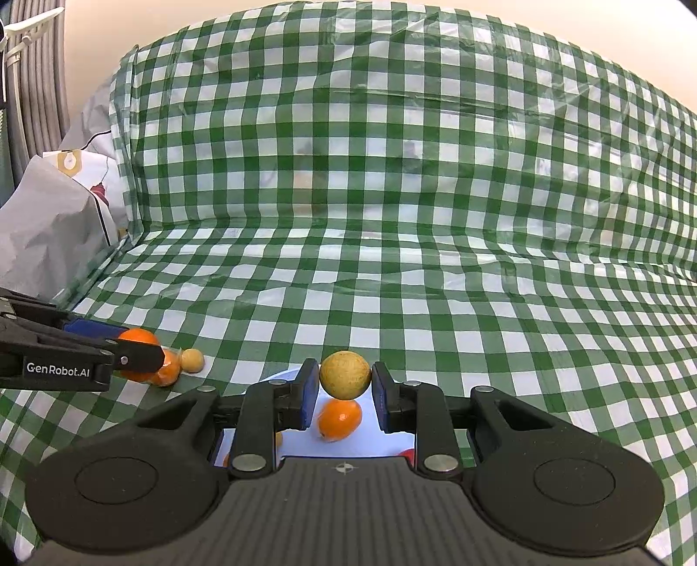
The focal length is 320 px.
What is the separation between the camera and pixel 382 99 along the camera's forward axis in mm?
471

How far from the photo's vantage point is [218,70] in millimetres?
460

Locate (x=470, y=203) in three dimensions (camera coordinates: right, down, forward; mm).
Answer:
(221, -157, 534)

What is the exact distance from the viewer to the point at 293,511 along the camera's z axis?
44mm

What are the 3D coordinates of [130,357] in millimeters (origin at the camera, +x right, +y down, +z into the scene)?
(-126, 38, 157)

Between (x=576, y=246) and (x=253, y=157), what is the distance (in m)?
0.640

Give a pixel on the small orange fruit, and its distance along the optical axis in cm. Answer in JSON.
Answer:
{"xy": [340, 419], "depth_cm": 25.3}

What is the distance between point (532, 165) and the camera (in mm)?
481

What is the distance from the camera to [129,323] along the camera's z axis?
37.2cm

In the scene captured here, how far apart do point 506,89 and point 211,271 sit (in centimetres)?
58.8

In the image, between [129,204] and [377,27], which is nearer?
[377,27]

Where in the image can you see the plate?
[288, 373]

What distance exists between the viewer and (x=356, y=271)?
471 millimetres

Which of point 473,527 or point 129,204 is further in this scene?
point 129,204

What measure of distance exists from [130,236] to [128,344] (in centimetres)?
49.4

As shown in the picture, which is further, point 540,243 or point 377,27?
point 540,243

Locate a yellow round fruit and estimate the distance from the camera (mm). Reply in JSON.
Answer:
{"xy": [345, 375], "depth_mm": 133}

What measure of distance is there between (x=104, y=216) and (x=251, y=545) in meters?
0.631

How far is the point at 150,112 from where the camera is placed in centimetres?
47.9

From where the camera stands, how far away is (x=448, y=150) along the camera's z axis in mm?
498
